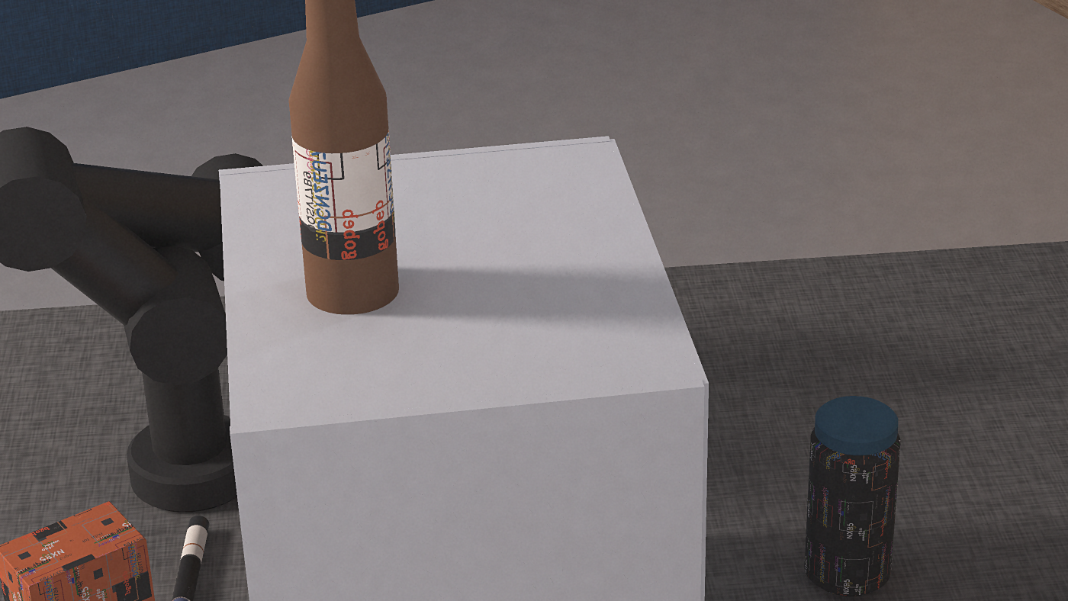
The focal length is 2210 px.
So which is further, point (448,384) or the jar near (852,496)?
the jar near (852,496)

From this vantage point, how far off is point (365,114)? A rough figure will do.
1.3 m

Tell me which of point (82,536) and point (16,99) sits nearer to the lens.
point (82,536)

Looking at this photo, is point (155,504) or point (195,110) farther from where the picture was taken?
point (195,110)

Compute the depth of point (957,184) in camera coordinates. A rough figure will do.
4.2 m

